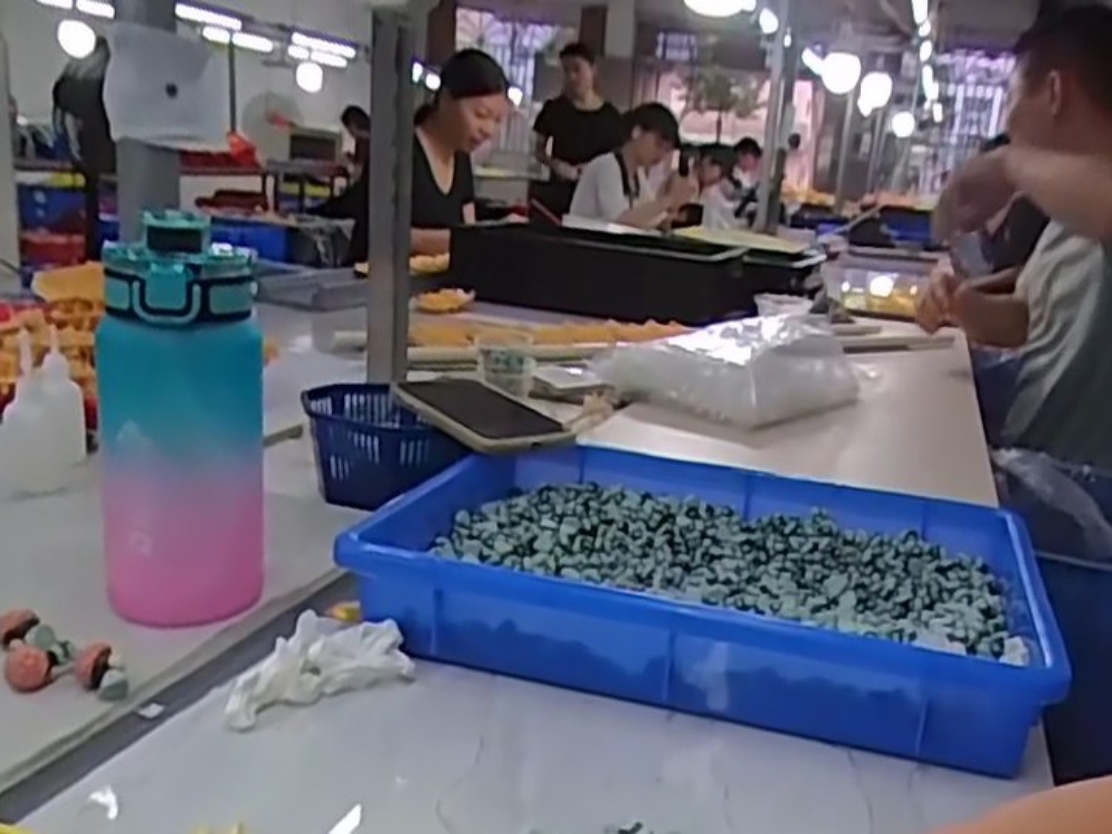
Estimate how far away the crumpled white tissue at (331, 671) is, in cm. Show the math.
Opposite edges: (225, 717), (411, 660)
True size ≈ 9.7 cm
Size in the image = √((411 − 225)² + (717 − 660)²) = 195 px
Focal length ≈ 990 px
Depth = focal length × true size / size in the image = 990 × 9.7 / 195 = 49.2 cm
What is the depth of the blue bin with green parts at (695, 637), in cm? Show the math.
Opposite edges: (338, 535), (1066, 684)
True size ≈ 45.0 cm
Size in the image = √((1066 − 338)² + (684 − 535)²) = 743 px
Depth = focal length × true size / size in the image = 990 × 45.0 / 743 = 60.0 cm
